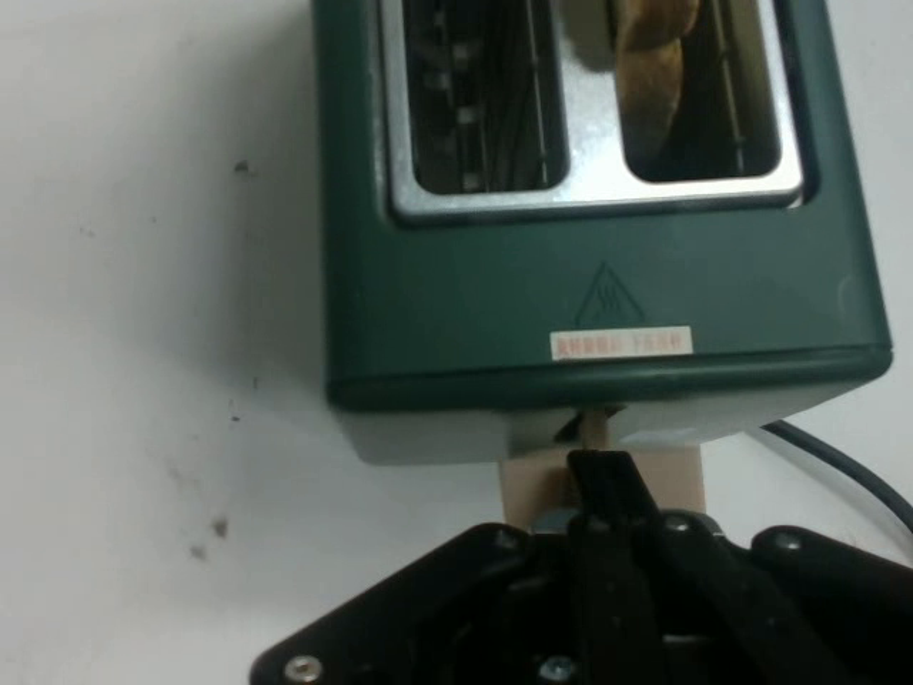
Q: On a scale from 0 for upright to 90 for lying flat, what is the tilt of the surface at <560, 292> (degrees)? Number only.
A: 88
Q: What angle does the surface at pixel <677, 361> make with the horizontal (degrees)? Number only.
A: 26
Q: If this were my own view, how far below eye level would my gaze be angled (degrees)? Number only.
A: 77
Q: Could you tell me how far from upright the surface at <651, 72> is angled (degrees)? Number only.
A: 48
